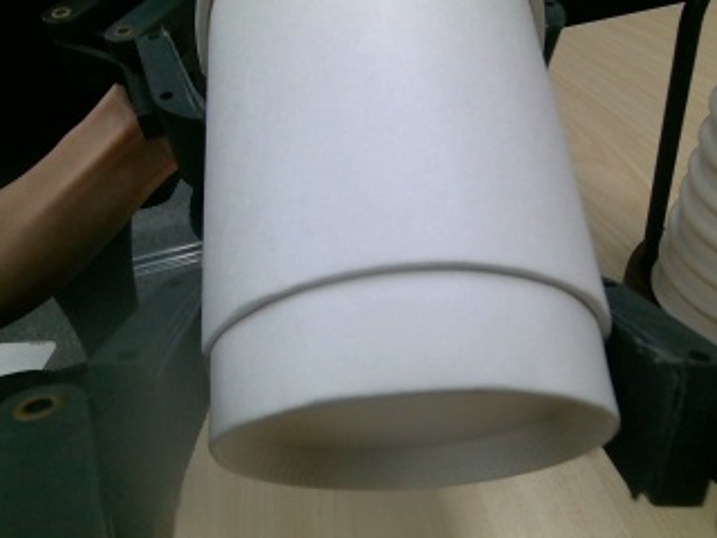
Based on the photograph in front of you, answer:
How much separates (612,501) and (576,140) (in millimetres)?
239

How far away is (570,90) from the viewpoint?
14.94 inches

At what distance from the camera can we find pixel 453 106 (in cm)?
6.3

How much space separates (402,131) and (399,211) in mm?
12

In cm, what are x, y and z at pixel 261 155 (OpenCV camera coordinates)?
(-1.3, -1.5, 6.4)

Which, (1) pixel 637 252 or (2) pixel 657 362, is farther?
(1) pixel 637 252

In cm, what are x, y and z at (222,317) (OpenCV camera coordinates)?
(-1.7, 0.6, 6.0)

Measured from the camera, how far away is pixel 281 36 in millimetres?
70

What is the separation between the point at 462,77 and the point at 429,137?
12 mm

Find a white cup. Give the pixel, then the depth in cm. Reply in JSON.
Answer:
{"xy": [406, 279], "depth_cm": 5.3}

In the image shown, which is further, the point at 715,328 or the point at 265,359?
the point at 715,328

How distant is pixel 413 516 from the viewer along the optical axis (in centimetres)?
16.6

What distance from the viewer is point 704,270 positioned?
174 millimetres

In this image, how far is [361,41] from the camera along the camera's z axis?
0.217ft

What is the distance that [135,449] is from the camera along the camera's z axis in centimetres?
6.0

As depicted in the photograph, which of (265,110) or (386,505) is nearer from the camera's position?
(265,110)

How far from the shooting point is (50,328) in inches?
42.01
